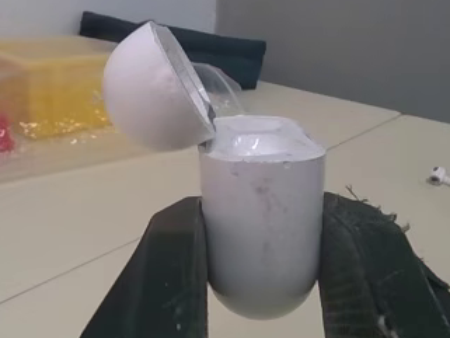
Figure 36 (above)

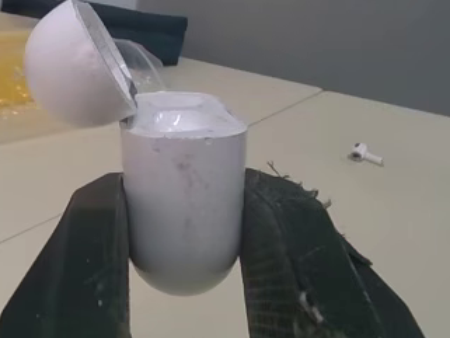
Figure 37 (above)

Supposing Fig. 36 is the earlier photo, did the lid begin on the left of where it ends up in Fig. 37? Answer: no
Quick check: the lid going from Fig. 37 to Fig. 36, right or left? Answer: right
